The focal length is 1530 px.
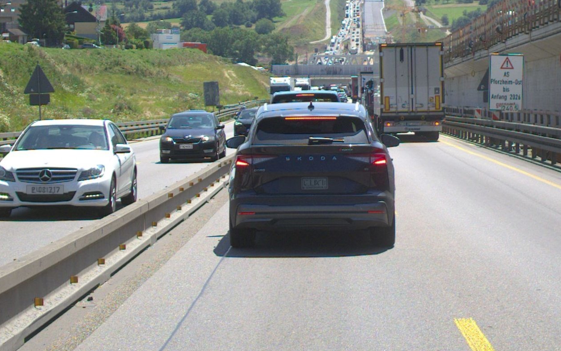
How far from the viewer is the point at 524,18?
230 feet

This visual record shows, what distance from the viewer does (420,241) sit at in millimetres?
17585

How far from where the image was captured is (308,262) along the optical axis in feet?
49.8

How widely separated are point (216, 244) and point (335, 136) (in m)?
2.25

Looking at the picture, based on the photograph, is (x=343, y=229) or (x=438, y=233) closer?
(x=343, y=229)

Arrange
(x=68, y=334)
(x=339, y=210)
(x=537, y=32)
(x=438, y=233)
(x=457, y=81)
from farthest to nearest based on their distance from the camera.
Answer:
(x=537, y=32) → (x=457, y=81) → (x=438, y=233) → (x=339, y=210) → (x=68, y=334)

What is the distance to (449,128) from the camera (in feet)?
210

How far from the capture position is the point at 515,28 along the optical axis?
238 feet

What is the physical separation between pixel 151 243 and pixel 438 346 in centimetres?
708

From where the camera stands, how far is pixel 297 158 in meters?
15.7

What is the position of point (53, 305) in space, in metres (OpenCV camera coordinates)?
(-1.59, 0.90, 10.82)

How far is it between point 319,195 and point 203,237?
2882mm

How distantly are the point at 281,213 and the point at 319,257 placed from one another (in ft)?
1.94

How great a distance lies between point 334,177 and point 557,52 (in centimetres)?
5087

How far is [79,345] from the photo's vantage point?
10.1m

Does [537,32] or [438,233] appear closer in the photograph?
[438,233]

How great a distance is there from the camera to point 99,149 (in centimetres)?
2372

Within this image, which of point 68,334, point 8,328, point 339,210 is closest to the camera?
point 8,328

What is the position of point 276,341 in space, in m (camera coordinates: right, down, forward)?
(-0.02, 1.08, 10.07)

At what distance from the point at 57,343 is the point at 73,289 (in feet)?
6.06

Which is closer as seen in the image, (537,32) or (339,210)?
(339,210)

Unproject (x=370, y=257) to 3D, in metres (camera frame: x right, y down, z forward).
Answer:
(0.92, 0.83, 15.70)

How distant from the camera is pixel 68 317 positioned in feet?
37.2
